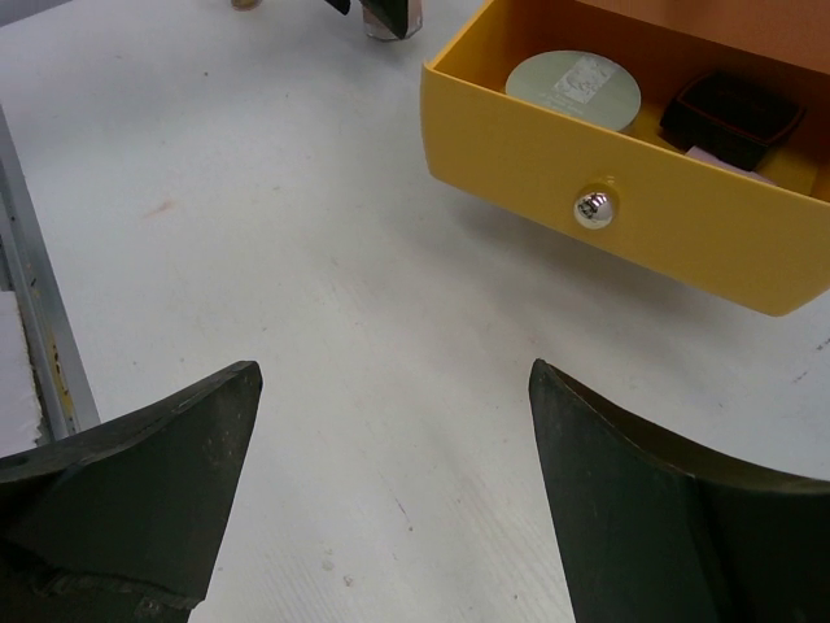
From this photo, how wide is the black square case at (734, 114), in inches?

2.6

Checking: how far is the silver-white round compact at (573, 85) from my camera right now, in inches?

11.3

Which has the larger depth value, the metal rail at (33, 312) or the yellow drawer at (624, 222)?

metal rail

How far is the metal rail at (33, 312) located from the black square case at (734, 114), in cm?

53.9

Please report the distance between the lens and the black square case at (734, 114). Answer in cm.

29.8

